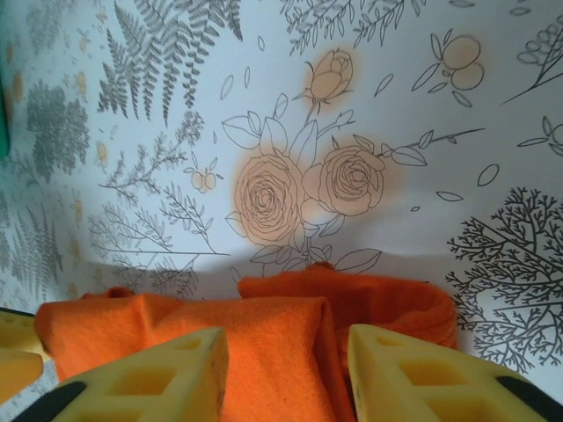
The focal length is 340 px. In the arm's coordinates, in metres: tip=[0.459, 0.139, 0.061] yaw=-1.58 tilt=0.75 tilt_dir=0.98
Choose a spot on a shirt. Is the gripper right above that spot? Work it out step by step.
Shirt: pixel (264, 343)
Spot straight below the gripper: (333, 315)
Error right in the picture ≈ -0.023 m
Error up in the picture ≈ -0.012 m
Picture right, in the arm's axes = (cos(yaw), sin(yaw)) = (cos(-1.58), sin(-1.58)) = (-0.009, -1.000)
Picture up, in the arm's axes = (-sin(yaw), cos(yaw)) = (1.000, -0.009)
Move = error right × picture right + error up × picture up = -0.023 × (-0.009, -1.000) + (-0.012) × (1.000, -0.009) = (-0.012, 0.023) m
Target = tip + move = (0.459, 0.139) + (-0.012, 0.023) = (0.447, 0.162) m
Distance to move = √((-0.012)² + 0.023²) = 0.026 m
Lined up (within 0.02 m)? 0.026 ≥ 0.02, so no
